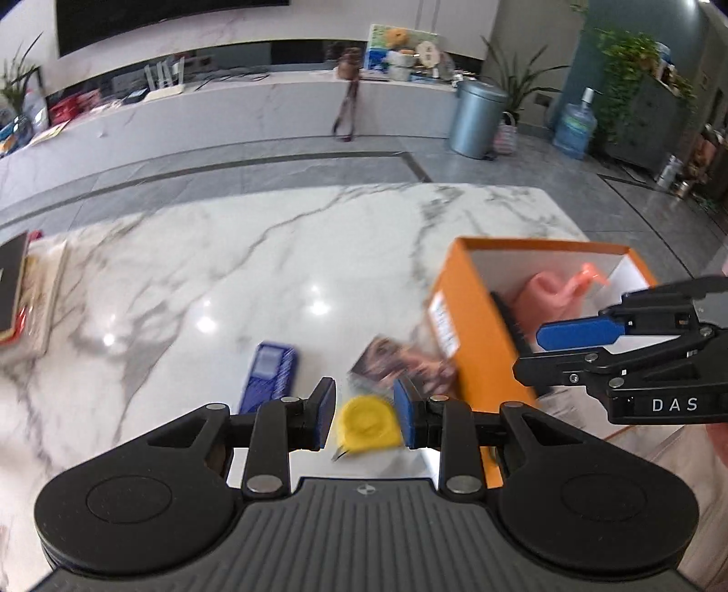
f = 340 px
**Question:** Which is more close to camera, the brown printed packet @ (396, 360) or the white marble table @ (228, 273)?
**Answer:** For the brown printed packet @ (396, 360) versus the white marble table @ (228, 273), closer to the camera is the brown printed packet.

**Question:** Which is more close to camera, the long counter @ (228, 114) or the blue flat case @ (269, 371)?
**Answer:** For the long counter @ (228, 114) versus the blue flat case @ (269, 371), closer to the camera is the blue flat case.

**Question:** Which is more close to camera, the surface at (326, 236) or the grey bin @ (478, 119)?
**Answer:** For the surface at (326, 236) versus the grey bin @ (478, 119), closer to the camera is the surface at (326, 236).

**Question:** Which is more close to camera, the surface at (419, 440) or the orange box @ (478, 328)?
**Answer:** For the surface at (419, 440) versus the orange box @ (478, 328), closer to the camera is the surface at (419, 440).

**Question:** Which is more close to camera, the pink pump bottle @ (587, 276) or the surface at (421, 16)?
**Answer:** For the pink pump bottle @ (587, 276) versus the surface at (421, 16), closer to the camera is the pink pump bottle @ (587, 276).

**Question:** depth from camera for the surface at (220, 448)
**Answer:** The surface at (220, 448) lies at roughly 76 mm from the camera.

